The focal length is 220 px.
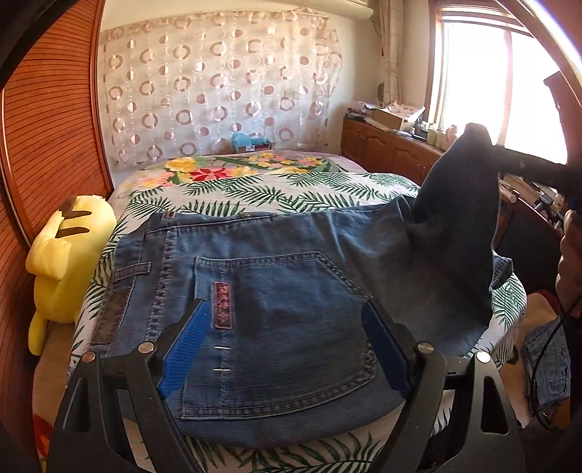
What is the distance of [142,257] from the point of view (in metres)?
0.203

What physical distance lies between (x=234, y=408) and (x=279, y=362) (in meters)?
0.046

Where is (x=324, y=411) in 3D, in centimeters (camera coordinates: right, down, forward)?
(2.5, 10.6, 11.4)

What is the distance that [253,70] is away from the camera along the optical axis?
4.631ft

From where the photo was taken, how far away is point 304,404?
119 mm

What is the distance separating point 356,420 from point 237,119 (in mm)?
1978

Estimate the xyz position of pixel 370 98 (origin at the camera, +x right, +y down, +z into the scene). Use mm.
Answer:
(848, -1446, 1767)

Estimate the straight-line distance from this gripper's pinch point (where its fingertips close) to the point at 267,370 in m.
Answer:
0.053

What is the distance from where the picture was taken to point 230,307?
0.578 ft

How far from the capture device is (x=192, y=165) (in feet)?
3.635

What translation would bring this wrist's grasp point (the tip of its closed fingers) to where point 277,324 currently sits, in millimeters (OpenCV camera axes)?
(-5, 26, 37)

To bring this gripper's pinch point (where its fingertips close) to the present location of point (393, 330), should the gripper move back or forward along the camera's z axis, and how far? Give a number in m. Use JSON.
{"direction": "back", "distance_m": 0.052}

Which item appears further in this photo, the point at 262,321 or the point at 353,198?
the point at 353,198

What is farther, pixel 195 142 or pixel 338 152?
pixel 338 152

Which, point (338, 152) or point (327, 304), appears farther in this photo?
point (338, 152)

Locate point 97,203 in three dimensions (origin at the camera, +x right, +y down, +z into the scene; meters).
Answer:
(-0.505, -0.111, 0.450)

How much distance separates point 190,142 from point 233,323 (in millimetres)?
1892

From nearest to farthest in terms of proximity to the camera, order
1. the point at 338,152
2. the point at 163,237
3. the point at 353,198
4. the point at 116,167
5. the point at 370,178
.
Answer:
1. the point at 163,237
2. the point at 353,198
3. the point at 370,178
4. the point at 116,167
5. the point at 338,152

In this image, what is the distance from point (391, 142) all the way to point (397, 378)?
5.725 ft

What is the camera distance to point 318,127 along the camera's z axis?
186.4cm

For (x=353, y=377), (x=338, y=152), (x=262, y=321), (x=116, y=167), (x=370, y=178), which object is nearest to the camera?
(x=353, y=377)

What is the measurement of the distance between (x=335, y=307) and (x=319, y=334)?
3.0cm

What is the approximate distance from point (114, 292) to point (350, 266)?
0.796 ft

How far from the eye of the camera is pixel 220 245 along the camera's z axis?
0.226 metres

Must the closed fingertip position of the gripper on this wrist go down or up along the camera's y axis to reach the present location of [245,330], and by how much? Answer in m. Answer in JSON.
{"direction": "down", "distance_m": 0.030}

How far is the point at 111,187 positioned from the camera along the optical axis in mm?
903

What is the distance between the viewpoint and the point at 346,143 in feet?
6.311
